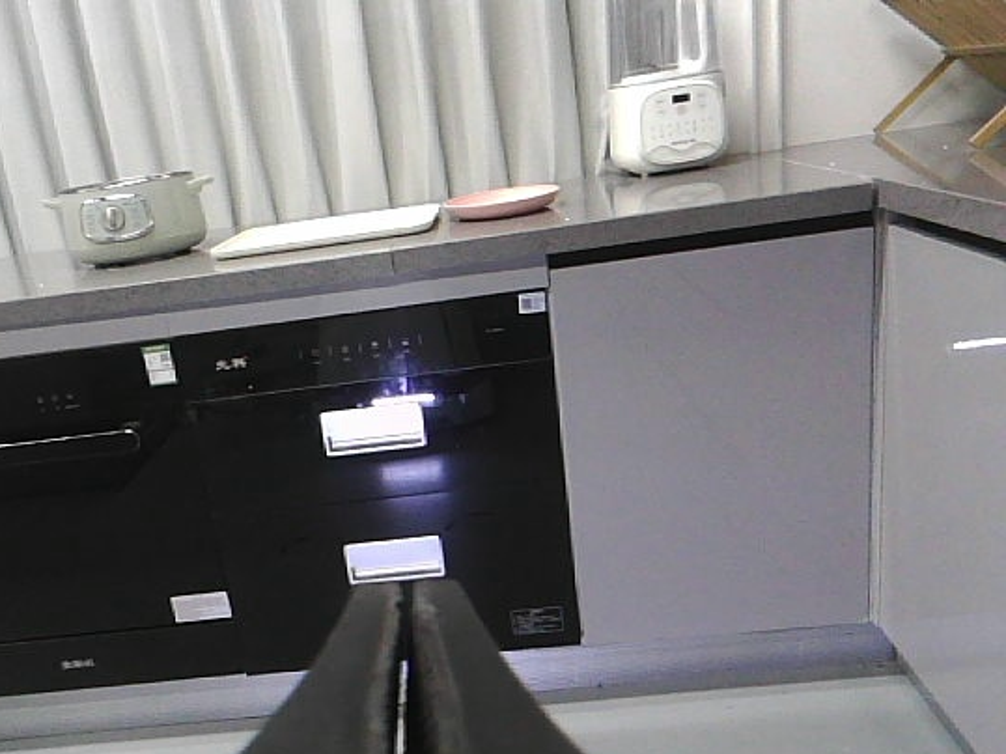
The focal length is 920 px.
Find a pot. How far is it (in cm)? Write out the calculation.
Location: (133, 219)
Opposite edges: (63, 231), (201, 207)
Apparent span = sqrt((201 - 63)^2 + (231 - 207)^2) = 140 px
True span: about 23.9 cm
Distance from the camera = focal length * true span / apparent span = 920 * 23.9 / 140 = 157.1 cm
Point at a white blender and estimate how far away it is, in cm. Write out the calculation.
Location: (667, 122)
Opposite edges: (608, 88), (722, 84)
Apparent span = sqrt((722 - 608)^2 + (88 - 84)^2) = 114 px
True span: about 20.0 cm
Distance from the camera = focal length * true span / apparent span = 920 * 20.0 / 114 = 161.4 cm
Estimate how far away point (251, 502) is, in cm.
153.4
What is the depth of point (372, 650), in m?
0.096
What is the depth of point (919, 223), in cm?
121.9
